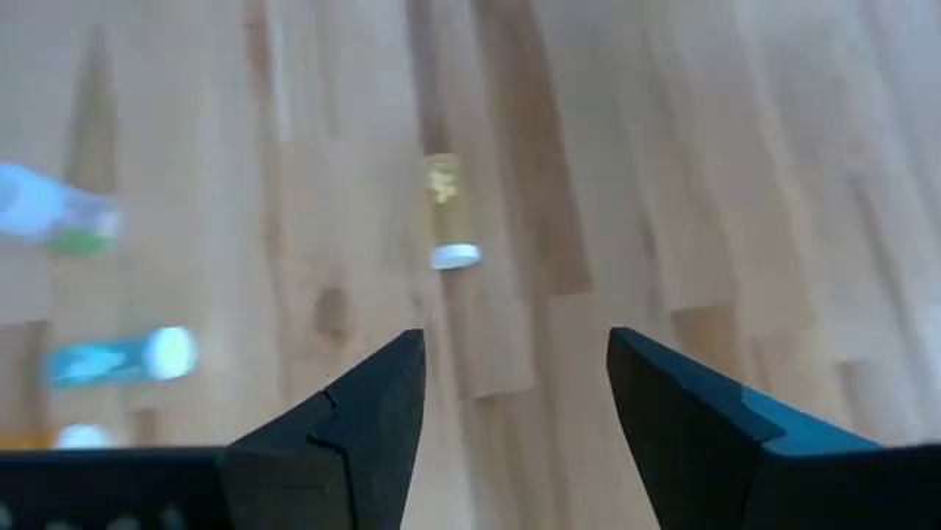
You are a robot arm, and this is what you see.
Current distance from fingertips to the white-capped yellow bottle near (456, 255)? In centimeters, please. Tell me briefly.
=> From the fingertips, the distance to the white-capped yellow bottle near (456, 255) comes to 15.6 cm.
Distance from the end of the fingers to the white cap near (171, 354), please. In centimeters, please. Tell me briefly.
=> The straight-line distance between the gripper tips and the white cap near (171, 354) is 23.2 cm.
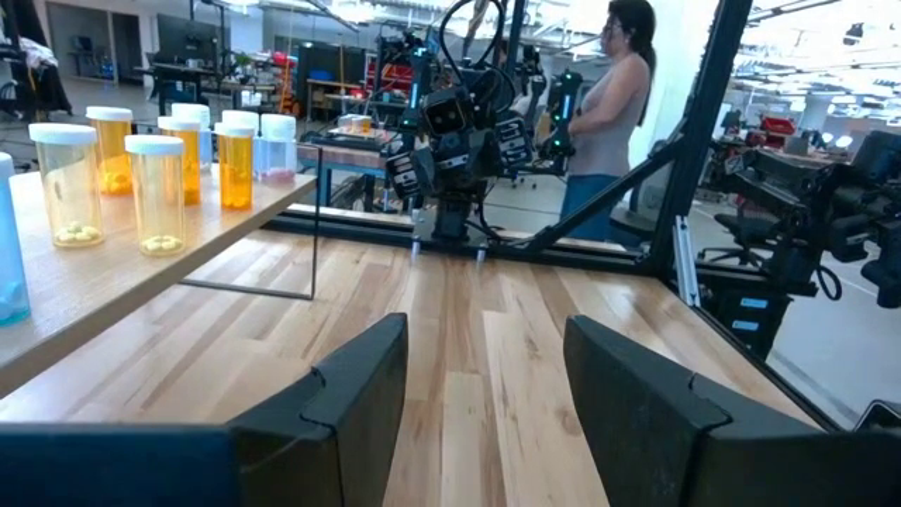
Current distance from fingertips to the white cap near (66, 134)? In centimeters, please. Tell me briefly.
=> From the fingertips, the distance to the white cap near (66, 134) comes to 24.4 cm.
